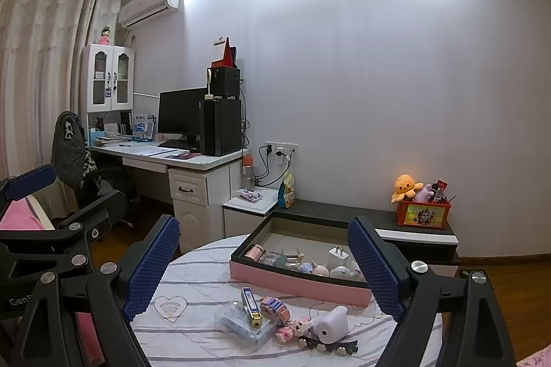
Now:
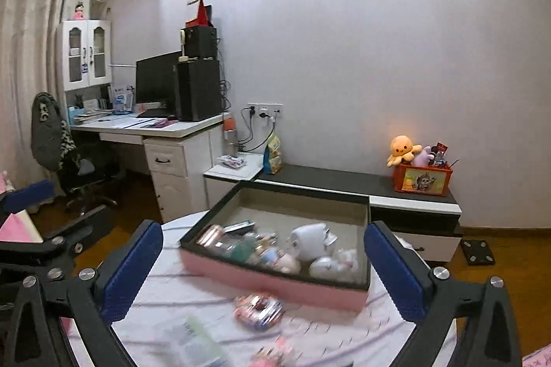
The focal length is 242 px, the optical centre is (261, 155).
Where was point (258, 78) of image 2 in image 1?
[277, 119]
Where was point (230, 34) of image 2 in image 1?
[252, 76]
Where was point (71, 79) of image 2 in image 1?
[95, 101]
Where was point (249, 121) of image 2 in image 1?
[265, 158]
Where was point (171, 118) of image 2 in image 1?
[193, 151]
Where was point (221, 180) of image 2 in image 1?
[238, 211]
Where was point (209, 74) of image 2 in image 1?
[232, 113]
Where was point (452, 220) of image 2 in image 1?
[450, 250]
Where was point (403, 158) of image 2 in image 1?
[406, 195]
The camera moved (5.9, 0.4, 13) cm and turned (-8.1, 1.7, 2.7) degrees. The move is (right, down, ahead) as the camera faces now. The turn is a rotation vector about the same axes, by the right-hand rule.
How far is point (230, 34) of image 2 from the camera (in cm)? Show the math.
Match in image 1: (252, 76)
Lens distortion: too large to triangulate
Depth by eye ≈ 144.3 cm
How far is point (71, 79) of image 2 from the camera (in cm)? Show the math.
Match in image 1: (95, 101)
Lens distortion: too large to triangulate
Depth by eye ≈ 162.9 cm
